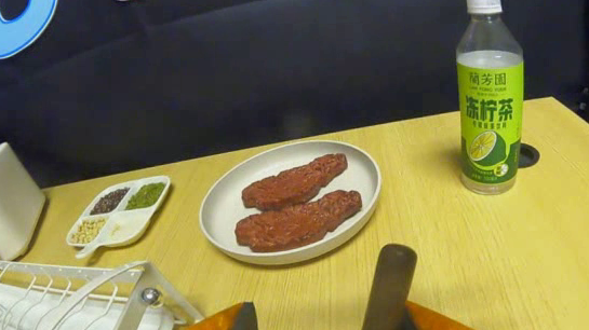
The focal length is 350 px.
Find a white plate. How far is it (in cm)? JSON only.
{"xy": [219, 214], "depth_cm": 38.4}
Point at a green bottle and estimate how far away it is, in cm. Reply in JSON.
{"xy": [489, 54], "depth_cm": 25.2}
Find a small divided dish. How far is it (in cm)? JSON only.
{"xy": [119, 221], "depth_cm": 41.4}
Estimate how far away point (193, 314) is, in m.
0.255
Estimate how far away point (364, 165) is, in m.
0.401
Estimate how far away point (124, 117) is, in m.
0.571
